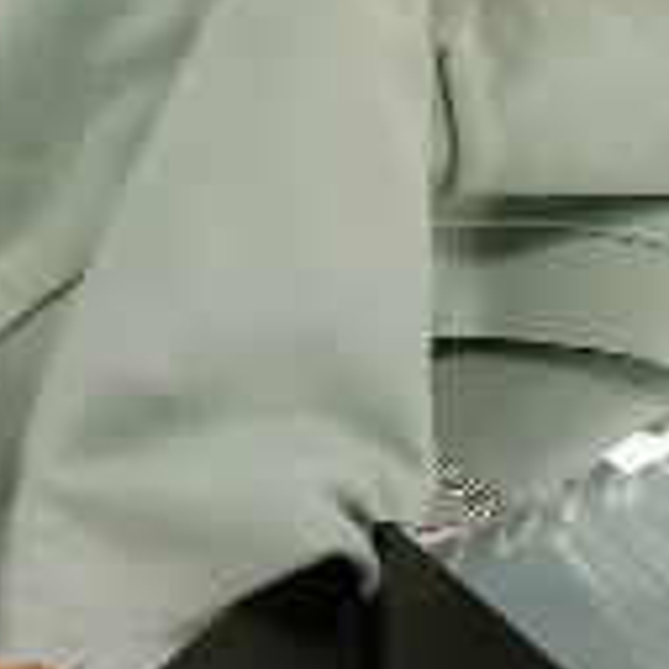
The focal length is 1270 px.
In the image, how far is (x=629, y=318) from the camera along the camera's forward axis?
238 mm

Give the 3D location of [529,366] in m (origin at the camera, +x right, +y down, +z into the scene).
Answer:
(0.038, 0.006, 0.249)

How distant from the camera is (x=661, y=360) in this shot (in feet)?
0.78

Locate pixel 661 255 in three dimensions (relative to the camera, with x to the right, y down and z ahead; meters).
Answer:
(0.062, -0.015, 0.238)

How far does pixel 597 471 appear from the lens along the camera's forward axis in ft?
0.95

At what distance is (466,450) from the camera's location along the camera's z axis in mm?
260

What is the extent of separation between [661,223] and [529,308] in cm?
2.9

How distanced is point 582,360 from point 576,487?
5.3 centimetres

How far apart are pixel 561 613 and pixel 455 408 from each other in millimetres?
73

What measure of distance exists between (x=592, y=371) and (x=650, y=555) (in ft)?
0.25

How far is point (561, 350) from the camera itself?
24.6cm

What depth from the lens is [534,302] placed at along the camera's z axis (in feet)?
0.79

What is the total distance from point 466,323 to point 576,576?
87 mm

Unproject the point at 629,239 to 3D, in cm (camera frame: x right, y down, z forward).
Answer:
(5.6, -1.8, 23.9)

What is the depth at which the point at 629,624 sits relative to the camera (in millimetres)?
306

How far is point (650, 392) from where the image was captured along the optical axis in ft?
0.81

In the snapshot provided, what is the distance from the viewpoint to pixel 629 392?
0.25m
